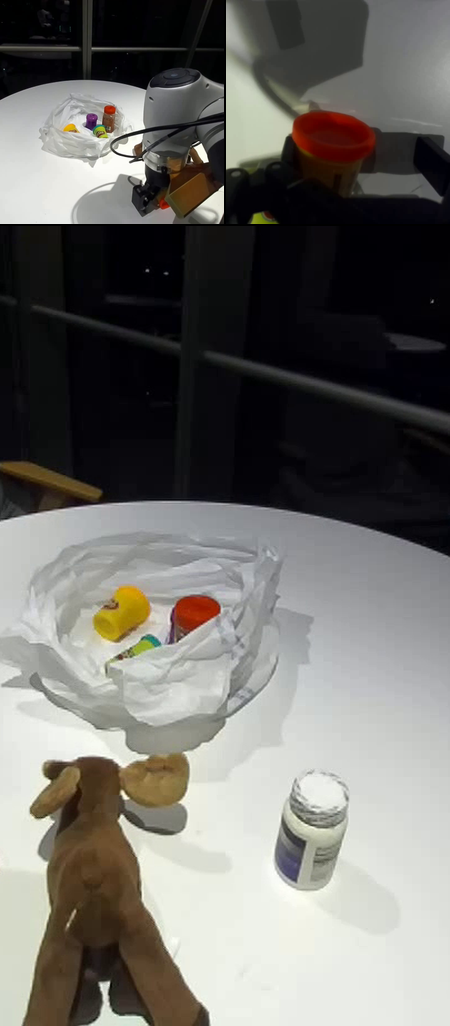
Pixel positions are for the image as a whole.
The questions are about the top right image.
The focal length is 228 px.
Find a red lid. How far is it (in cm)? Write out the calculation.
Position in the image: (333, 137)
Opposite edges: (292, 127), (373, 145)
Span in pixels = √((373 − 292)² + (145 − 127)²) = 83 px
Real span ≈ 5.0 cm
Depth = focal length × real span ÷ span in pixels = 228 × 5.0 ÷ 83 = 13.7 cm
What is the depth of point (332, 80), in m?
0.161
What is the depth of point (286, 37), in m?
0.158
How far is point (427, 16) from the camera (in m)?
0.143
